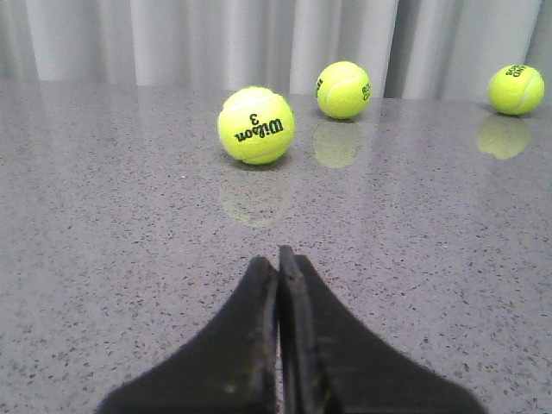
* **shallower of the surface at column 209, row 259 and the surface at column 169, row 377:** surface at column 169, row 377
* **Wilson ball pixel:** column 256, row 125
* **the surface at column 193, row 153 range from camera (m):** 0.42
